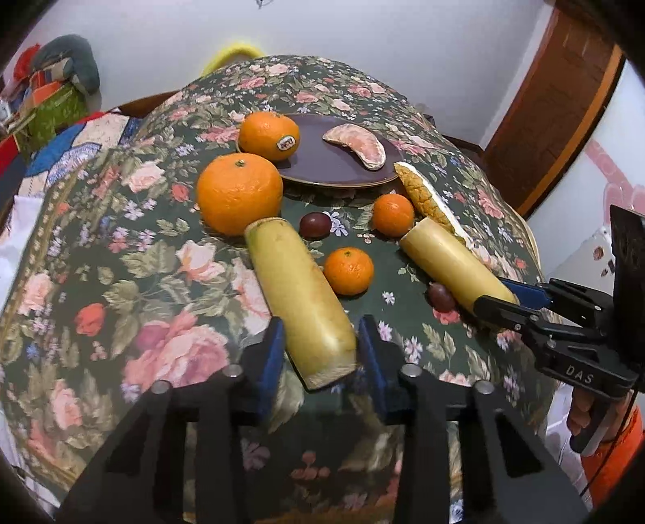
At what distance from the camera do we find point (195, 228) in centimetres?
17.2

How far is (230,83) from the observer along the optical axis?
417 mm

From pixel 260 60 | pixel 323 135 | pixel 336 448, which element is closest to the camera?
pixel 336 448

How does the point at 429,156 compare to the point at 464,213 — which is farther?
the point at 429,156

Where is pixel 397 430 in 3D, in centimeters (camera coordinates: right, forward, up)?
(4.2, 11.3, -9.5)

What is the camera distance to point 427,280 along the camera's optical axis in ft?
0.620

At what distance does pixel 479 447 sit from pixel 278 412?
96 mm

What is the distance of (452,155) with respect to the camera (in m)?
0.361

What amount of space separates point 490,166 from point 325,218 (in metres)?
2.385

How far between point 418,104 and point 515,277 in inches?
69.82

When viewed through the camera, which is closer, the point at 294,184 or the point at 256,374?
the point at 256,374

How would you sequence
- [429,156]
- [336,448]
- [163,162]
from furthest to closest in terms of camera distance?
1. [429,156]
2. [163,162]
3. [336,448]

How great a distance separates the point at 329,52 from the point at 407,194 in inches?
54.50

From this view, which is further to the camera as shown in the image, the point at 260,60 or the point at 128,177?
the point at 260,60

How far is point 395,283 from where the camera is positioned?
18.1cm

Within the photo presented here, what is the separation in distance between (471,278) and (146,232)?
0.795 ft

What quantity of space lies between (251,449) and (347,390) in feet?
0.203

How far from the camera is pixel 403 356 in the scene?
0.285 feet

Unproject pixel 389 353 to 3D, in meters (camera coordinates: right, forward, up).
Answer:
(0.026, 0.090, -0.035)

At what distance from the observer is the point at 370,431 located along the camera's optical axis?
111 mm

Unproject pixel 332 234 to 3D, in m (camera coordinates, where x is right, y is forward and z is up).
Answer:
(0.009, 0.206, 0.022)

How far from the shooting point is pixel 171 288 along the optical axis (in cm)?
13.6

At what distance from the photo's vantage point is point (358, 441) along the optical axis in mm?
106
